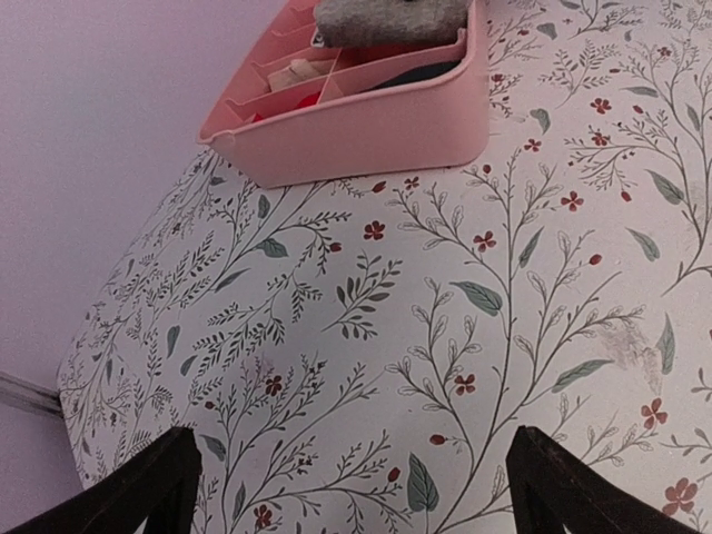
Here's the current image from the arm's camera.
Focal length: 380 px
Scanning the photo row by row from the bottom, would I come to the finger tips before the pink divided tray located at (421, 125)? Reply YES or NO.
YES.
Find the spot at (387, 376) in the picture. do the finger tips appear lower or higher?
The finger tips are lower in the picture.
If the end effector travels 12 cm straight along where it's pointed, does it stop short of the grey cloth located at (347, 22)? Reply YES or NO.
YES
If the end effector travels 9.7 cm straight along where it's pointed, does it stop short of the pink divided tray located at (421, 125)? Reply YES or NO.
YES
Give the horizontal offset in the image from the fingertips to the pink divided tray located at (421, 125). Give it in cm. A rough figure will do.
The lateral move that lines the hand up with the pink divided tray located at (421, 125) is 4 cm right.
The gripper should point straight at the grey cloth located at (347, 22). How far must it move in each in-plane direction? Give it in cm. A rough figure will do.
Getting the TCP in line with the grey cloth located at (347, 22) takes 0 cm left and 14 cm up.
